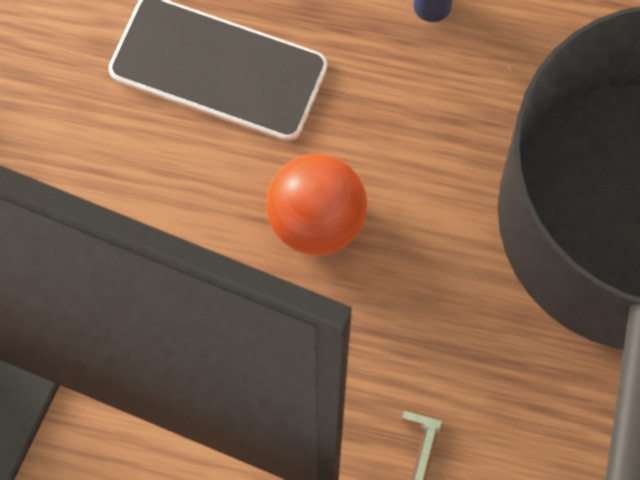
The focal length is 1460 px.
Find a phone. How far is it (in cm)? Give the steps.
Pixel: (219, 68)
Edges: (124, 34), (313, 101)
Size in the image = √((313 - 124)² + (101 - 34)²) = 201 px
Real size ≈ 14.2 cm
Distance = focal length · real size / size in the image = 1460 · 14.2 / 201 = 103.1 cm
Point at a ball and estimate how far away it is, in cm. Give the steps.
Pixel: (316, 204)
Edges: (281, 240), (352, 169)
Size in the image = √((352 - 281)² + (240 - 169)²) = 100 px
Real size ≈ 6.6 cm
Distance = focal length · real size / size in the image = 1460 · 6.6 / 100 = 96.4 cm
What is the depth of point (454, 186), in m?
1.004
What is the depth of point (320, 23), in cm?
104.2
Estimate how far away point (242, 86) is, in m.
1.018
